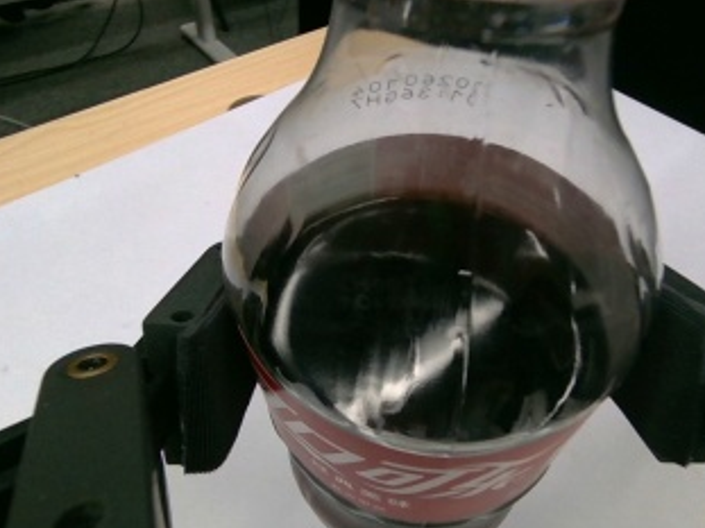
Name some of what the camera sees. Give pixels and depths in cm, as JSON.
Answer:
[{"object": "cola bottle", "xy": [438, 273], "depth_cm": 6.5}]

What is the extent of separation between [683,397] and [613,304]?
2.5cm

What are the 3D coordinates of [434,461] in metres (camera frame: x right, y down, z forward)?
(0.011, 0.027, 0.067)

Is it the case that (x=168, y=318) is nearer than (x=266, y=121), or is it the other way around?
(x=168, y=318)

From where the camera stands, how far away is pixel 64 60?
146.9 centimetres

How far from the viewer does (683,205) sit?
0.326 metres

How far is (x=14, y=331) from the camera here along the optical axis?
0.244m

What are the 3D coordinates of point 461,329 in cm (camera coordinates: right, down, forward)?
(1.5, 0.9, 6.4)

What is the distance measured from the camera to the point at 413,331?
65 mm

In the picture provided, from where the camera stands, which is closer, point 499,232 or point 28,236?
point 499,232

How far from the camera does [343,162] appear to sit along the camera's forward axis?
67mm

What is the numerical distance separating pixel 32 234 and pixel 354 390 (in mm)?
281

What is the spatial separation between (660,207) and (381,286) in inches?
13.04

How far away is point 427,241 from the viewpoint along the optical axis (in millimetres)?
65

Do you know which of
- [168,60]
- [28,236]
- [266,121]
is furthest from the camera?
[168,60]

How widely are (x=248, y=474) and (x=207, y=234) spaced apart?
13.9 cm

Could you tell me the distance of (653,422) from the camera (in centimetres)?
8.1

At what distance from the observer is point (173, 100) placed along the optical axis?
1.321 feet
